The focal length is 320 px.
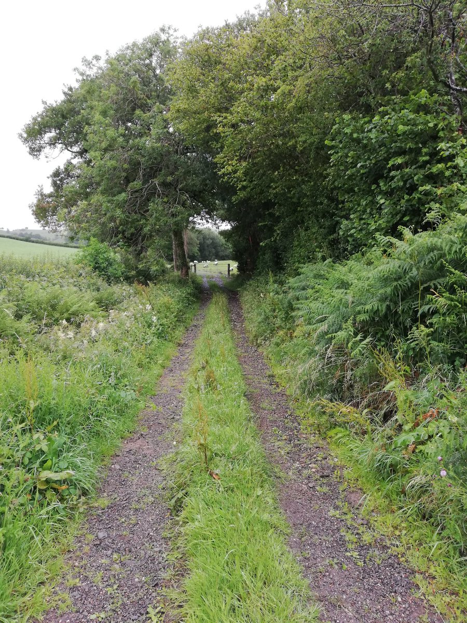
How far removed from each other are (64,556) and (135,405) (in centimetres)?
246

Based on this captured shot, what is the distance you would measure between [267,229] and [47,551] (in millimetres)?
15614

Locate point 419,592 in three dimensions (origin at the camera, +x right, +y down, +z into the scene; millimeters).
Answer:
(1304, 1972, 2232)

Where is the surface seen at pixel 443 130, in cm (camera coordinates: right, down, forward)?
(352, -303, 531)

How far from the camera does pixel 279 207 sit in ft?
41.0

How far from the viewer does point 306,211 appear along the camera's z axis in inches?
418

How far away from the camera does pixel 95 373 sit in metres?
4.94

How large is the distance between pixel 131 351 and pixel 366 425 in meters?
4.71

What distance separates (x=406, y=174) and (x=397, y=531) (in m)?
5.55

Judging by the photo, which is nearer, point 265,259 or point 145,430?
point 145,430

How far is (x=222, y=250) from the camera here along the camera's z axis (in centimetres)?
6488

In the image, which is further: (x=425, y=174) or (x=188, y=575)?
(x=425, y=174)

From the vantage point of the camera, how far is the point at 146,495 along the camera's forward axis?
3.29m

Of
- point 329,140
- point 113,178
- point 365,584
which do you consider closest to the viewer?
point 365,584

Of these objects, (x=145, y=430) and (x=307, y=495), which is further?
(x=145, y=430)

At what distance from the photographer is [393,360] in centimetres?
400

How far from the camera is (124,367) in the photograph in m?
5.62

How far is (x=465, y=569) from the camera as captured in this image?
2.20 metres

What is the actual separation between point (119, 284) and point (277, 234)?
6639mm

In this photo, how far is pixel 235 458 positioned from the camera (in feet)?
11.4

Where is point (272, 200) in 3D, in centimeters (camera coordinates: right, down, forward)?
(163, -467, 1338)

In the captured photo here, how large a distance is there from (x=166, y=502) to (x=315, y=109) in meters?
9.45

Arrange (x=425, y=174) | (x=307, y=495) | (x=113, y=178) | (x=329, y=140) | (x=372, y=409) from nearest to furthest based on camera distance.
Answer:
1. (x=307, y=495)
2. (x=372, y=409)
3. (x=425, y=174)
4. (x=329, y=140)
5. (x=113, y=178)
